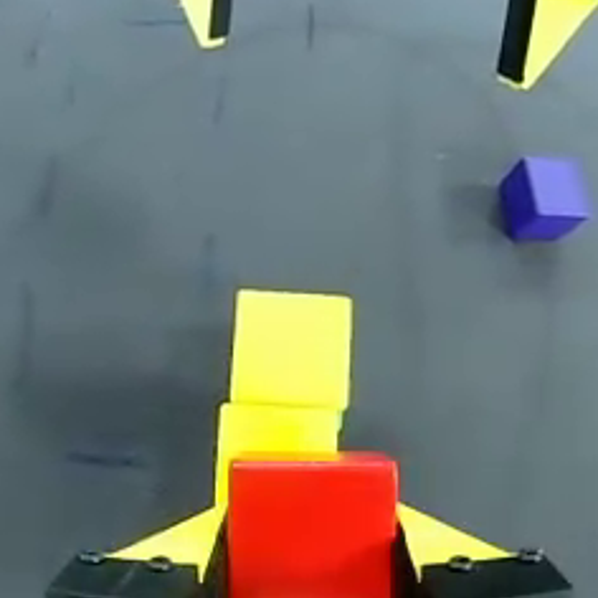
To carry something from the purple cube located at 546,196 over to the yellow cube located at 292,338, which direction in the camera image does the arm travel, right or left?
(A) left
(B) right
A

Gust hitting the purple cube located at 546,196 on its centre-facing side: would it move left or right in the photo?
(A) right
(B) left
A

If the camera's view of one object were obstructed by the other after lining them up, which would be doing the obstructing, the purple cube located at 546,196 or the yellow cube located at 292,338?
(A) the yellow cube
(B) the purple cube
A

